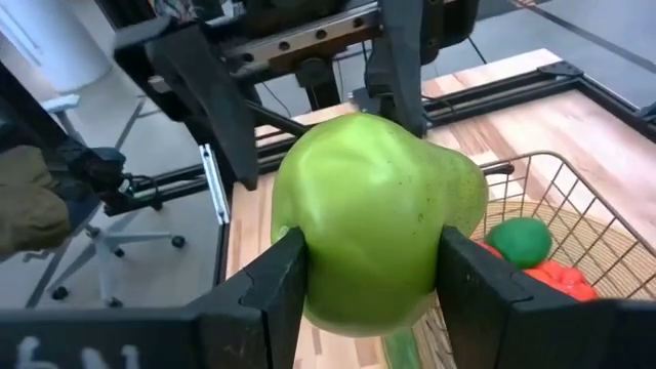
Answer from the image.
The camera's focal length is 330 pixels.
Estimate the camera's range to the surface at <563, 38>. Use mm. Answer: 2458
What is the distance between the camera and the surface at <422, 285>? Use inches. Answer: 4
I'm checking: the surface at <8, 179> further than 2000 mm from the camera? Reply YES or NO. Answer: NO
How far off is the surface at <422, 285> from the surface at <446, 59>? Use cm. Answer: 284
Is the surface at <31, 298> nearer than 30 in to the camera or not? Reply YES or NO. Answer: NO
